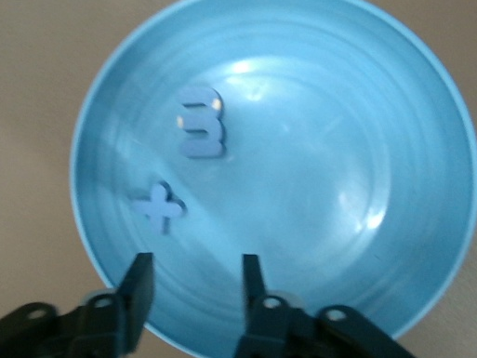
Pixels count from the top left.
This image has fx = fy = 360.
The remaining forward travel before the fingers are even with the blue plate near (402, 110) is 19 mm.
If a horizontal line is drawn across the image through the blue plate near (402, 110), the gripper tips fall below it.
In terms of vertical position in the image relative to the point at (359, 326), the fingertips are further up.
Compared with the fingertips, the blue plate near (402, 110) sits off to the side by 100 mm to the right.
